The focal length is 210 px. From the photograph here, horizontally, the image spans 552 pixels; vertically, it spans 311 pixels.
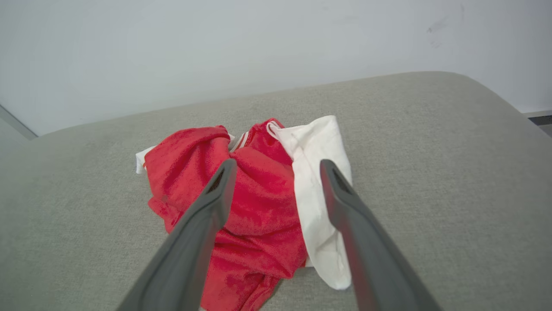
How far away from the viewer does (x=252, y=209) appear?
0.559 ft

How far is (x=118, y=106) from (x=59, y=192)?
460 mm

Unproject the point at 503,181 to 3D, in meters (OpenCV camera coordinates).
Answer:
(0.240, 0.030, 0.207)

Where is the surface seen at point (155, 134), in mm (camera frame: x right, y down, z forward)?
(-220, -35, 388)

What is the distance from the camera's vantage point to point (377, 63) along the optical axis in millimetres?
551

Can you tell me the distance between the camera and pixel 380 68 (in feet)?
1.836

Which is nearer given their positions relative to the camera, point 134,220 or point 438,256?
point 438,256

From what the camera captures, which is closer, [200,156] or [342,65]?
[200,156]

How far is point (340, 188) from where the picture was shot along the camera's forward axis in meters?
0.087

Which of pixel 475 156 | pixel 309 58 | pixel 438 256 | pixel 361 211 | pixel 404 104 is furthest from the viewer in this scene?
pixel 309 58

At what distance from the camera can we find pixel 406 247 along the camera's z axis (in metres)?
0.184

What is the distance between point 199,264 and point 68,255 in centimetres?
29.3

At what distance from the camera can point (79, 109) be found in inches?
27.73

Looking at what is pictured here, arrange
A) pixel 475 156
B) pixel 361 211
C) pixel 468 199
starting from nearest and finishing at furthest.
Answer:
pixel 361 211 → pixel 468 199 → pixel 475 156

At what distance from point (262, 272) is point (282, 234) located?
3.4 centimetres

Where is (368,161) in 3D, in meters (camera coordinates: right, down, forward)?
(0.114, 0.011, 0.254)

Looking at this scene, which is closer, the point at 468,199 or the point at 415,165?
the point at 468,199

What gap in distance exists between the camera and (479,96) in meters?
0.317

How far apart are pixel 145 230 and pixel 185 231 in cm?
21.7

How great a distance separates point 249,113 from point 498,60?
2.211 ft

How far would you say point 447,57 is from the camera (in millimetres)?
527

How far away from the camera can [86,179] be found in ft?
1.080

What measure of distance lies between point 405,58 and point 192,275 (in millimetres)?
664
